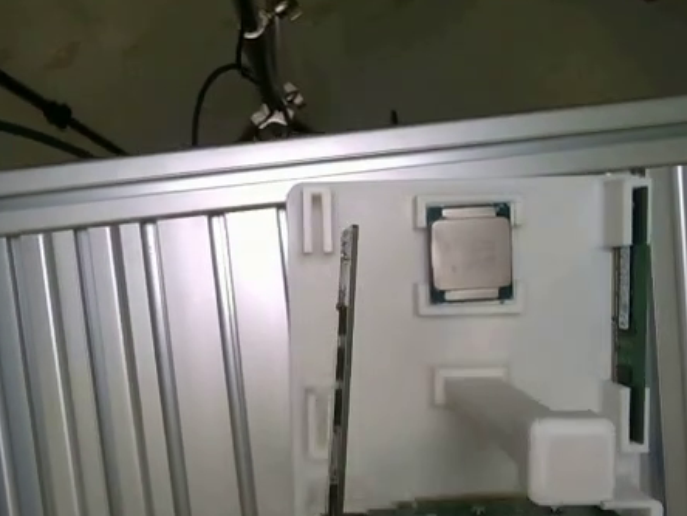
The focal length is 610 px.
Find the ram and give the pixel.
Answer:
[344, 378]

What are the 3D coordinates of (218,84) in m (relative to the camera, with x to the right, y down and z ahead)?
(-0.243, -0.335, 1.194)

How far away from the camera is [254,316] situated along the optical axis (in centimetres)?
34.3

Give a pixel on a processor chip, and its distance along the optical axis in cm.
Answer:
[468,254], 33.1 cm

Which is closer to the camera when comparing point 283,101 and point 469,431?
point 469,431

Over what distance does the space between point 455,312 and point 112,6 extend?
1127 mm

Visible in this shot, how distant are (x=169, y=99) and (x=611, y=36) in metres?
0.856

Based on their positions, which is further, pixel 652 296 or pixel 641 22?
pixel 641 22

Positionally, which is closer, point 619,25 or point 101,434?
point 101,434

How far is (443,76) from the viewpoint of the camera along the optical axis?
120.5 cm

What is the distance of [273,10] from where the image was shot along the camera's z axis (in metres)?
0.525

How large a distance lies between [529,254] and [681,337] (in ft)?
0.333

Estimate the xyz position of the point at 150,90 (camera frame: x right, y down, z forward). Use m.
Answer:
(-0.377, -0.325, 1.187)

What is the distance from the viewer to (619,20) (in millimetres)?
1243

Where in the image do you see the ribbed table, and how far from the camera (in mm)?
(123, 395), 335 mm

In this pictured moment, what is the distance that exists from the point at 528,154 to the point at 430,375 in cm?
13.5

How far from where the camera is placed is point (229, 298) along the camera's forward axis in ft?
1.122

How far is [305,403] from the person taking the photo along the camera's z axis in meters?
0.341

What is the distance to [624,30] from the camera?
1.242 m

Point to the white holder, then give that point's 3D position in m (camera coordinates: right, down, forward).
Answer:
(392, 395), at (0.027, 0.077, 0.340)

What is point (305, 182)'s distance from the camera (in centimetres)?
34.1
